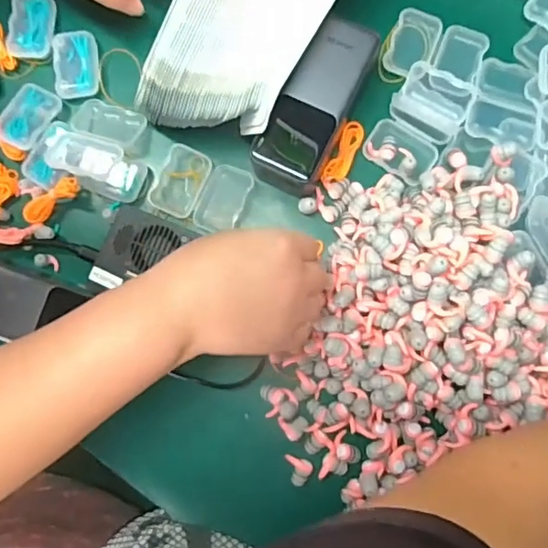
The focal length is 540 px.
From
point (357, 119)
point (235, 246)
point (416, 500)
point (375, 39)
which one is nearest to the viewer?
point (416, 500)

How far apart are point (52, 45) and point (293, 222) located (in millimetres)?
254

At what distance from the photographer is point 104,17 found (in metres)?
0.48

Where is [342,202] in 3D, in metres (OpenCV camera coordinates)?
(0.055, -0.057, 0.432)

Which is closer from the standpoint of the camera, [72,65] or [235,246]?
[235,246]

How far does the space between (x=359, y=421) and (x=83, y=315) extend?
0.725ft

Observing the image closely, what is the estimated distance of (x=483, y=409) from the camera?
15.41 inches

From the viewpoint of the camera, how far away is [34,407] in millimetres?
282

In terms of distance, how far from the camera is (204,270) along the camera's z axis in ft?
1.04

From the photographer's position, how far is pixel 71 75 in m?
0.46

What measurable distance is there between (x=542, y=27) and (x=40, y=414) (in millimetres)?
464

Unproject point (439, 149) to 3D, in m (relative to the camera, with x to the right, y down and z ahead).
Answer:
(0.135, -0.101, 0.435)

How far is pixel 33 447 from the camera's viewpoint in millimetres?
288

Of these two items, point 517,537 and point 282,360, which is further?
point 282,360

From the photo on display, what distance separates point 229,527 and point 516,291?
0.917 ft

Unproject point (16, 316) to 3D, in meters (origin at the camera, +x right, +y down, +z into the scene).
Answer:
(-0.190, 0.031, 0.399)

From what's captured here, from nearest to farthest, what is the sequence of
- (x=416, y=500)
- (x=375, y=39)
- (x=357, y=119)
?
1. (x=416, y=500)
2. (x=375, y=39)
3. (x=357, y=119)

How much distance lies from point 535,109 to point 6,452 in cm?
42.3

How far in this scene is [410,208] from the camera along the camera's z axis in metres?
0.40

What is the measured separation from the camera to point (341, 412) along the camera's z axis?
40.3 cm

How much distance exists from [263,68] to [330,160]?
0.300 feet

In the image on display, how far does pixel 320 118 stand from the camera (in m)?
0.40

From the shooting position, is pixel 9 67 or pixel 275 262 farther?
pixel 9 67
